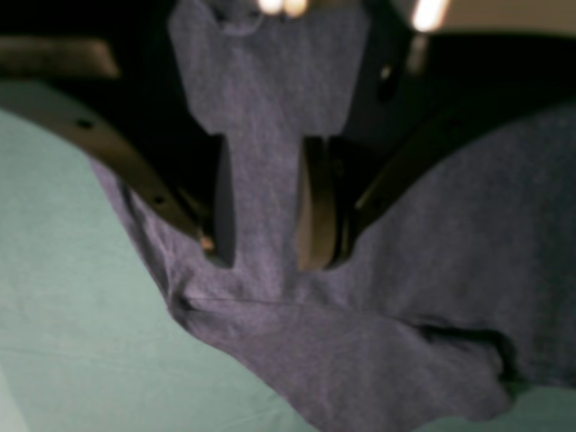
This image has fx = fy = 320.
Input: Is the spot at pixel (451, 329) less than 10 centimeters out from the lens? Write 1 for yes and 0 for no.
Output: 0
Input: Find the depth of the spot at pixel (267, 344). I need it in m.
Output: about 0.253 meters
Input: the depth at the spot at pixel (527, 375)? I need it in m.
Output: about 0.245 meters
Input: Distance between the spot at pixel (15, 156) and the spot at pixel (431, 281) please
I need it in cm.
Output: about 31.0 centimeters
